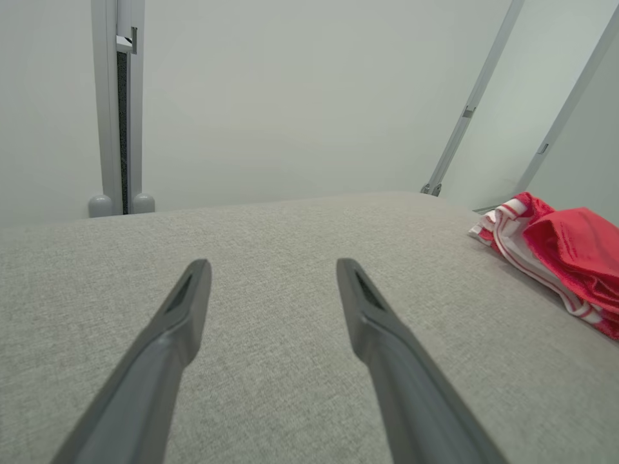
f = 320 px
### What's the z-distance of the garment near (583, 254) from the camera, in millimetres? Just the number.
295

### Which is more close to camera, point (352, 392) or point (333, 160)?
point (352, 392)

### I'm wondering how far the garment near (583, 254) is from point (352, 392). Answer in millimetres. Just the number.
271

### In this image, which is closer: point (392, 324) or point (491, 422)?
point (392, 324)

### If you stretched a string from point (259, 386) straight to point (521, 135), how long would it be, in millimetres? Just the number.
1344

